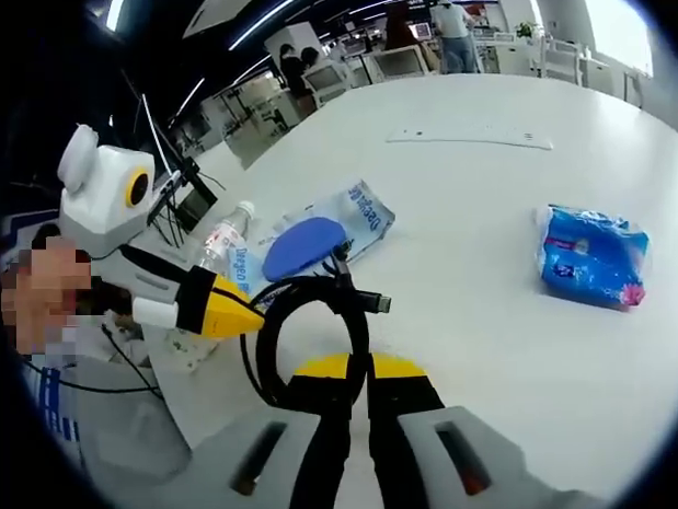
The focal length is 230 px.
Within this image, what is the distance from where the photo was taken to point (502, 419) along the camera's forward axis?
0.314 ft

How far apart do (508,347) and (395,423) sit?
0.129 metres

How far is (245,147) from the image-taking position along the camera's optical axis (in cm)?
400.7

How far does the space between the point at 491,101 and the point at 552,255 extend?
0.454 meters

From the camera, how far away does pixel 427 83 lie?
577mm

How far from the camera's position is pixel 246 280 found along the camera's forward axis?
27.8 cm

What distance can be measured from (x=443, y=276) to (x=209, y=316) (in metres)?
0.184

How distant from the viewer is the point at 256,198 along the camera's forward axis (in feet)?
1.471

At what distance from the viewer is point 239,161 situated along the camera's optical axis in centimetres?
187.3

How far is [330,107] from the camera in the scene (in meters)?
0.749

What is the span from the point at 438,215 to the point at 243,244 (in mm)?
280

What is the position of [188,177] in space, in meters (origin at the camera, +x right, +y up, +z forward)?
(-0.480, 0.237, 0.592)

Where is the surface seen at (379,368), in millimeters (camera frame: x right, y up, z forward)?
(16, -47, 87)

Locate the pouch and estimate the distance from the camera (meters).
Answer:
(315, 229), 0.281 meters

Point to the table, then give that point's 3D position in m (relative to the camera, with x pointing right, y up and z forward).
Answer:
[485,333], at (0.109, -0.060, 0.141)

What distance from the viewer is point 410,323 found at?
0.174 metres

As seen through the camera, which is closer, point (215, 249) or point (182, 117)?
point (215, 249)

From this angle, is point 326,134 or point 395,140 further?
point 326,134

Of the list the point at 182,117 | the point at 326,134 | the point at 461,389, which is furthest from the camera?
the point at 182,117

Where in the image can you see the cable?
[310,286]
